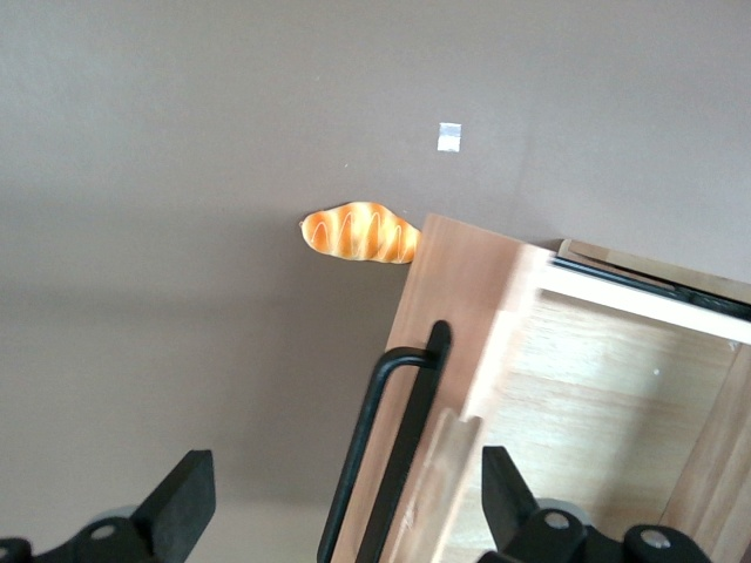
Prompt: Determine which is closer to the fingertips between the handle near (406, 412) and the drawer near (611, 387). Return JSON.
Response: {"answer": "handle"}

Prompt: Up or down from the gripper's aim in the wrist cam: how far to the roll near (358, 233)? Report lengths in m. Return JSON. Positive means down.
Response: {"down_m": -0.056}

Prompt: What forward distance along the approach axis separates the fingertips from the roll near (358, 233)? Report lengths in m. Return JSON.
Response: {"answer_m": 0.316}

